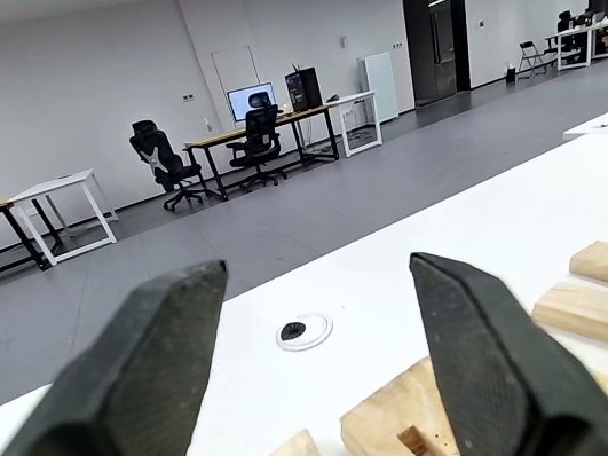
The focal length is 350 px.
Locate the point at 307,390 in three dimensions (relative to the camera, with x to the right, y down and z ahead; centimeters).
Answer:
(0.3, 13.4, 27.9)

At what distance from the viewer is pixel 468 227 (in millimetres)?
473

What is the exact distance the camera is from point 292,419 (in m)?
0.25

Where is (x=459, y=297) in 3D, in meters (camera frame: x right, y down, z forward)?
(0.032, 0.014, 0.071)

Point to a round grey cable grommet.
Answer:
(305, 331)

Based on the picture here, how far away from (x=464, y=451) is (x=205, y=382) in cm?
5.9

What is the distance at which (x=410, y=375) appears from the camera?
0.24m

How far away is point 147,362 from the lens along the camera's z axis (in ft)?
0.19

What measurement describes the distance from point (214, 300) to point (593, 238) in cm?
43.9

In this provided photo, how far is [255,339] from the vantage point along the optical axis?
1.162ft

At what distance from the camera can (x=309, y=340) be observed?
33.4 cm

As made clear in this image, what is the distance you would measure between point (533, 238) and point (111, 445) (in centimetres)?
46.3

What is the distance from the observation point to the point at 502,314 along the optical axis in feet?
0.21

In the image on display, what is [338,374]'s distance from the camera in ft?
0.95

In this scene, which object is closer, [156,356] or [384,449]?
[156,356]

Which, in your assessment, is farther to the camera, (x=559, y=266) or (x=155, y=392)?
(x=559, y=266)

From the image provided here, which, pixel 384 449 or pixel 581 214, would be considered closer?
pixel 384 449

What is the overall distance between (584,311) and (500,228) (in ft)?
0.65
